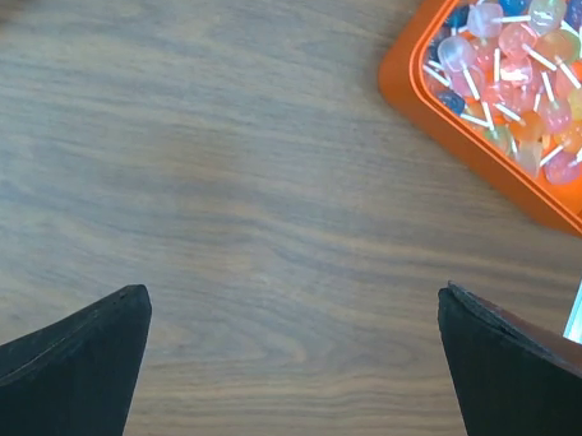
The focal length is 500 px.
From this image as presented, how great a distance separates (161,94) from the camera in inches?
11.95

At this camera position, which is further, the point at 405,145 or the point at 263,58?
the point at 405,145

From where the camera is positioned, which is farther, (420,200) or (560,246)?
(560,246)

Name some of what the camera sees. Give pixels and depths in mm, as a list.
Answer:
- orange tray (477, 143): 286 mm

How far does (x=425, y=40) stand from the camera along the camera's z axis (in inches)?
10.39

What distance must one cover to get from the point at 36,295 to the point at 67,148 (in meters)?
0.09

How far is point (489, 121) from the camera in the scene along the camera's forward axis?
328mm

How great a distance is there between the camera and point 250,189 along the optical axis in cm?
32.3

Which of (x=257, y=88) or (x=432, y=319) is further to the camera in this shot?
(x=432, y=319)

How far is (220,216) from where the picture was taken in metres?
0.32

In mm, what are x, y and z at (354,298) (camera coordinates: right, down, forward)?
(44, 56, 348)

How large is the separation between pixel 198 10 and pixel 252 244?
0.477 feet

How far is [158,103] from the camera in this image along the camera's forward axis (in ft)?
1.00

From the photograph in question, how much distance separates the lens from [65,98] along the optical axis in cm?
29.6

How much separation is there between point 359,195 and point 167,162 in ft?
0.41

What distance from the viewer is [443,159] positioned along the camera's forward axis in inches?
13.37

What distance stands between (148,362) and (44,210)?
4.66 inches

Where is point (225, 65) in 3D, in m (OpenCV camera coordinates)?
(-0.040, -0.092, 0.306)
